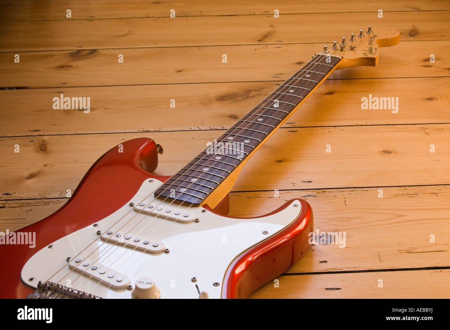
In the depth comparison of the guitar neck and the guitar bridge, the closer one is the guitar bridge.
